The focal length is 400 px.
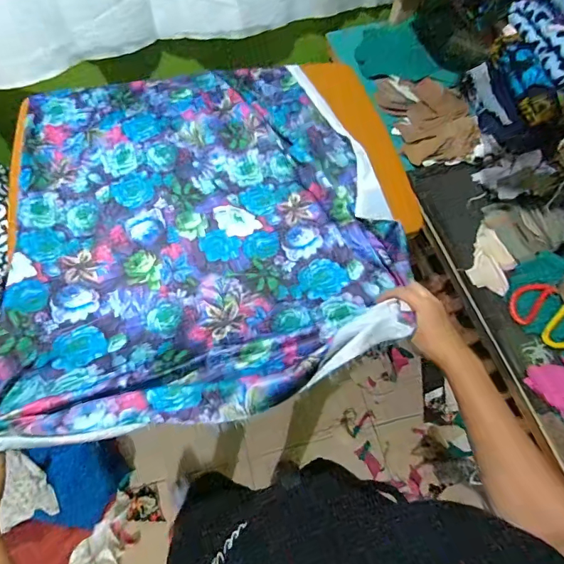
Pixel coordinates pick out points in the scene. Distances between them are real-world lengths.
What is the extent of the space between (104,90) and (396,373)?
116.2cm

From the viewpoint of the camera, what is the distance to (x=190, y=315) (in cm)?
63.7

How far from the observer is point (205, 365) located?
561 mm

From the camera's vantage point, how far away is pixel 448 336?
0.518m

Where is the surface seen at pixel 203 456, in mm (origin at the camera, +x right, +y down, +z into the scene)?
(-246, 526, 1224)

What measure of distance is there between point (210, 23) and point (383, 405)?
123.2 cm

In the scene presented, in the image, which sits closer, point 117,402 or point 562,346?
point 117,402

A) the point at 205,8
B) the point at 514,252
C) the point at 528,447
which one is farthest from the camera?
the point at 205,8

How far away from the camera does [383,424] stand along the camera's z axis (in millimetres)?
1323

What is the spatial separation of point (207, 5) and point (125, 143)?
517 millimetres

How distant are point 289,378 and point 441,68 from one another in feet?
3.236

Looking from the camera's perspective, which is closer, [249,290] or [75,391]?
[75,391]

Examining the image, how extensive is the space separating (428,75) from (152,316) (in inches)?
38.20

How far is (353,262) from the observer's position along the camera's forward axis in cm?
63.4

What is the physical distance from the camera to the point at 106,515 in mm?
1137

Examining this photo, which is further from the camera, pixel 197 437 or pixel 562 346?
pixel 197 437

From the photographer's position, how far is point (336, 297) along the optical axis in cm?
61.6

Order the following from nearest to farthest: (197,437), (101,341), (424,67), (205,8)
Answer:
(101,341) < (205,8) < (424,67) < (197,437)

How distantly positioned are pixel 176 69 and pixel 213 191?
64.2 cm

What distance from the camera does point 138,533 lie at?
1.141 meters

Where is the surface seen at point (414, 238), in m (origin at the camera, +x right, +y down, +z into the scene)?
(0.347, -0.119, 1.109)

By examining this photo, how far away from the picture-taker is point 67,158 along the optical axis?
2.374ft

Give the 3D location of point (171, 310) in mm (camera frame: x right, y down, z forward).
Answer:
(-182, 45, 641)
